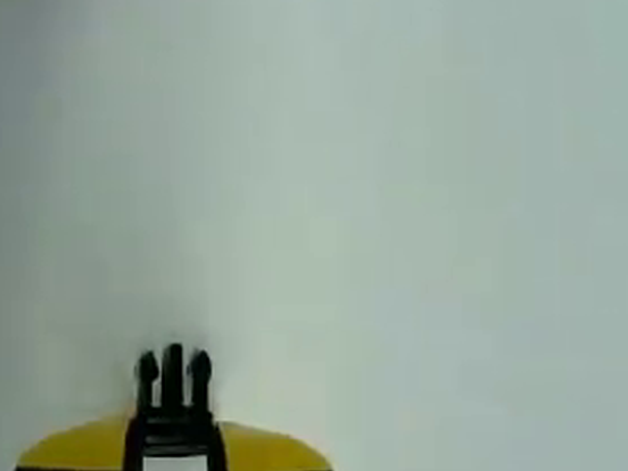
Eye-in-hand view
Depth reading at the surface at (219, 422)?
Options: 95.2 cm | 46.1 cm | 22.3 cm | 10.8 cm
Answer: 10.8 cm
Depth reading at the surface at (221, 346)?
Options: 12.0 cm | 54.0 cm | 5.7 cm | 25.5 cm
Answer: 12.0 cm
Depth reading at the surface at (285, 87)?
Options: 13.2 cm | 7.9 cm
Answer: 13.2 cm
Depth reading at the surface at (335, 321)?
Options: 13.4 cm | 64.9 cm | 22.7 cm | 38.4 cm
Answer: 13.4 cm
